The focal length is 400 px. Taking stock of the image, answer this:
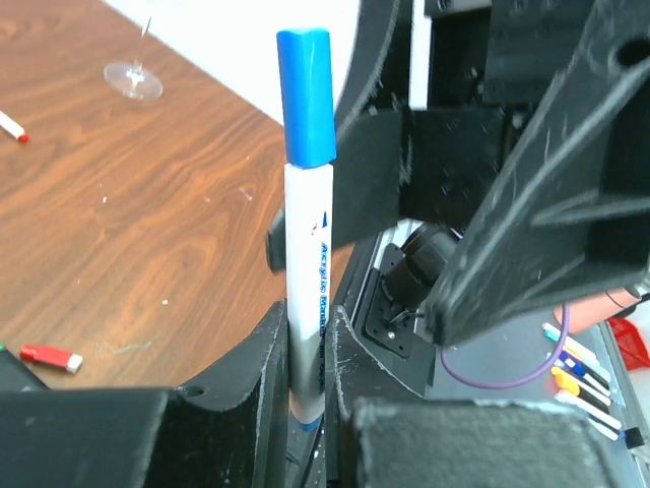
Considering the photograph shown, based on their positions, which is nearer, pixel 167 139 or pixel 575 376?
pixel 167 139

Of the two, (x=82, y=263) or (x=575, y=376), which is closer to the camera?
(x=82, y=263)

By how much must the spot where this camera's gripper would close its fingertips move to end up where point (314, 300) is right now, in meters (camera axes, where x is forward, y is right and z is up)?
(-0.034, 0.003, 0.009)

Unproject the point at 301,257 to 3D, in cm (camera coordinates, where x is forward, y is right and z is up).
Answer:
(10.8, -0.8, -0.3)

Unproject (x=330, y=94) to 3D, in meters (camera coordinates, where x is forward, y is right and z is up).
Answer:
(0.094, 0.000, 0.036)

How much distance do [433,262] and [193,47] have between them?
24.48 inches

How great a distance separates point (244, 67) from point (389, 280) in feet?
1.63

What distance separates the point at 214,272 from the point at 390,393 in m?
0.40

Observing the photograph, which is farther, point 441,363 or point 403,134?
point 441,363

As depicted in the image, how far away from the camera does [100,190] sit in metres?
0.43

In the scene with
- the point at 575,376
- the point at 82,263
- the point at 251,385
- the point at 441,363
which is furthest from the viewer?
the point at 575,376

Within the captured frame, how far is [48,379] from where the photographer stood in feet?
0.99

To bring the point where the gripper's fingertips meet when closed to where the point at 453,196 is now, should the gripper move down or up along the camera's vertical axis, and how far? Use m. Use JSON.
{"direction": "up", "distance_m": 0.045}

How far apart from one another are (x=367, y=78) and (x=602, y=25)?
0.07 meters

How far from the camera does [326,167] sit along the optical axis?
100mm

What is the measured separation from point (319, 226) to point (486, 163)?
80 millimetres

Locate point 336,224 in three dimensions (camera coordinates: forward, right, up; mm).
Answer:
(146, 2, 8)

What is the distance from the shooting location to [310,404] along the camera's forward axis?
0.13m

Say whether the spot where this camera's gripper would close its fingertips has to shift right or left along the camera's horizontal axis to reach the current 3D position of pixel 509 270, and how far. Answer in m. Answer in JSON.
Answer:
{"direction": "right", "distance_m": 0.050}

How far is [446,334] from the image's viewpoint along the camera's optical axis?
3.31 inches

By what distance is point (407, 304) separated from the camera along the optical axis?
1.779ft

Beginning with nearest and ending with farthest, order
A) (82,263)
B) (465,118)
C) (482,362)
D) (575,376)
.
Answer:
(465,118)
(82,263)
(482,362)
(575,376)

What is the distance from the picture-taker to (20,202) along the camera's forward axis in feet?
1.24

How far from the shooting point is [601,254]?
12.0 centimetres

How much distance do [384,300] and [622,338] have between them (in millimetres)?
2596

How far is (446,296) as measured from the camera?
0.276 feet

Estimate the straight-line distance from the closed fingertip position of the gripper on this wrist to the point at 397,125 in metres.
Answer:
0.08
